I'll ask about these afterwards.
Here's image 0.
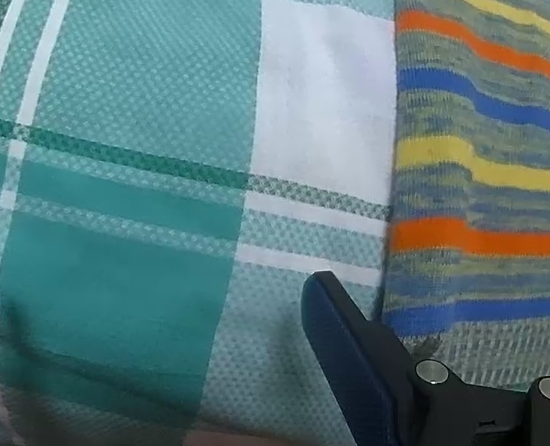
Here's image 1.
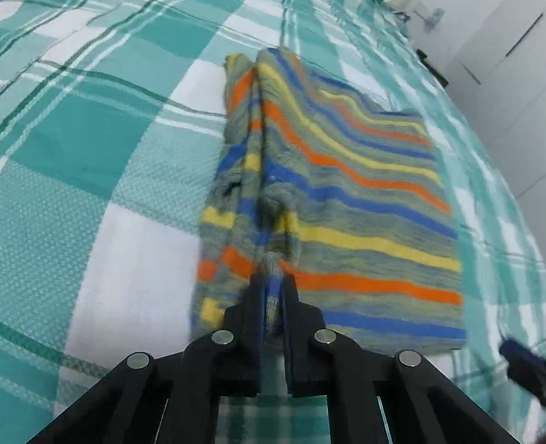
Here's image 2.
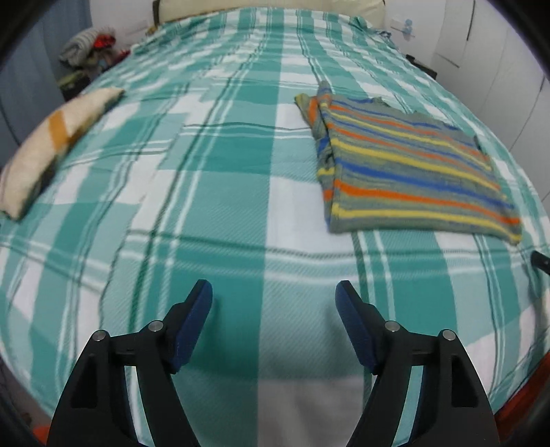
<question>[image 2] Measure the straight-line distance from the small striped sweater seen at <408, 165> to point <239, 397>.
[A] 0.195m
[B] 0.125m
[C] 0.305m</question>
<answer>C</answer>
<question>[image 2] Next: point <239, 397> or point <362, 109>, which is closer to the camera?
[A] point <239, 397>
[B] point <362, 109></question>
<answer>A</answer>
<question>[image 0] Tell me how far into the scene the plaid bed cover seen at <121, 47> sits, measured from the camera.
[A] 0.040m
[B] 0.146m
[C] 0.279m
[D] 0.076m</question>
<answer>B</answer>
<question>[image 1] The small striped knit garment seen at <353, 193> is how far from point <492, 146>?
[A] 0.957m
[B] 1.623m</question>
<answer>B</answer>
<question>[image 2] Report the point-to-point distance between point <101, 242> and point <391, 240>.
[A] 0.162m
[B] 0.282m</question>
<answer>B</answer>
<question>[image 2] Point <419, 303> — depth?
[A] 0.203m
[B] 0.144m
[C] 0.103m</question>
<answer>B</answer>
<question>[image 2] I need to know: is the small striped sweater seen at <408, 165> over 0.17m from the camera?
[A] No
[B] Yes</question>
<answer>B</answer>
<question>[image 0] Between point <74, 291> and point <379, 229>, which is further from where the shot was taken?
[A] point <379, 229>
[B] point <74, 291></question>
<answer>A</answer>
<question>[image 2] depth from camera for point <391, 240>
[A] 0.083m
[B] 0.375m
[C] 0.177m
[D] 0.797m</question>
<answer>C</answer>
